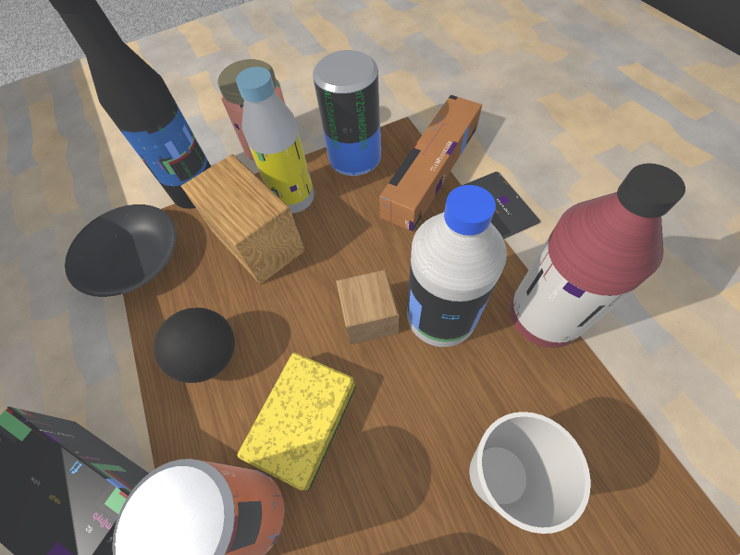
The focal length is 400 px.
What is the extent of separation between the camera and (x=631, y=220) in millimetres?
238

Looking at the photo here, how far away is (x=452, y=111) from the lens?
0.479 metres

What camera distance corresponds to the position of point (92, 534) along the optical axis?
0.836ft

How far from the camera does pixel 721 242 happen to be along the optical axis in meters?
0.418

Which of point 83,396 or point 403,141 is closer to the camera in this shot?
point 83,396

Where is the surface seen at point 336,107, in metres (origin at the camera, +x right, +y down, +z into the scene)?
(-0.034, -0.171, 0.400)

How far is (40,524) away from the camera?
25.9 centimetres

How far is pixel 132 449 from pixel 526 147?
1.753 feet

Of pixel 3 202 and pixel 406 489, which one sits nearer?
pixel 406 489

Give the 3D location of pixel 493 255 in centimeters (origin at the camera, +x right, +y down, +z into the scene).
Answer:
(8.4, -1.5, 26.9)

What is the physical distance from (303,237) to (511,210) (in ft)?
0.780

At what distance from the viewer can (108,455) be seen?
1.054ft

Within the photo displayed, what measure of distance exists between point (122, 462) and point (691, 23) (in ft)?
2.976

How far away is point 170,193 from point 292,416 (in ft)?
0.981

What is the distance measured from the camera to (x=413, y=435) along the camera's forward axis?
34.2cm

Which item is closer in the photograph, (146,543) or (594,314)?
(146,543)

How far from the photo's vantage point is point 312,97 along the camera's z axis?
0.565 metres
